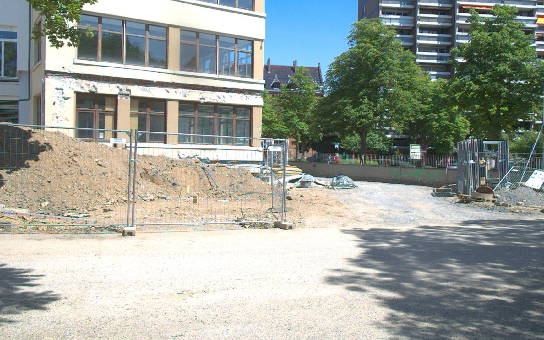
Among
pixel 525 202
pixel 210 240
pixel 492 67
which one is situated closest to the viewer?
pixel 210 240

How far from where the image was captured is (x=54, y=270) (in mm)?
7082

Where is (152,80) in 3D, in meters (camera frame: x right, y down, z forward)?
(-7.00, -4.99, 29.67)

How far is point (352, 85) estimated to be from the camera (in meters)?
44.5

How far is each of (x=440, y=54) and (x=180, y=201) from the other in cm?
6948

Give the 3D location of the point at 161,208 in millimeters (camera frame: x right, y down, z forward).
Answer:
(-3126, 1037, 14408)

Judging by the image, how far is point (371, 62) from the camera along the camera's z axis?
45.4 meters

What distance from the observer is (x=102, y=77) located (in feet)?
93.1

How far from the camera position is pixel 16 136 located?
50.0ft

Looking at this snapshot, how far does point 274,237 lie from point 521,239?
5252mm

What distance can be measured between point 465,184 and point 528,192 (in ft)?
10.8

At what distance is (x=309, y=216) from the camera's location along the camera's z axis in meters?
14.1

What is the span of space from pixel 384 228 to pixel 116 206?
7.69m

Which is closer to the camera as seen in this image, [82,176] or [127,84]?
[82,176]

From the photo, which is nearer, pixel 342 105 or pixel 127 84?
pixel 127 84

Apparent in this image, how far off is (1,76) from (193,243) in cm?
2816

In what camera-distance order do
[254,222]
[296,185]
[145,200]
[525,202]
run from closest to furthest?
[254,222] < [145,200] < [525,202] < [296,185]

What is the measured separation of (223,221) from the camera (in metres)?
12.5

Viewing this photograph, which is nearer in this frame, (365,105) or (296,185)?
(296,185)

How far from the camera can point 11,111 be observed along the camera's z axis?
39.2 meters

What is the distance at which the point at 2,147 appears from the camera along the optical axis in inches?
575

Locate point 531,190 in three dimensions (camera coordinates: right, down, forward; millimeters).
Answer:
(10870, 830, 21043)

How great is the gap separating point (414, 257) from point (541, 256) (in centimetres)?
222
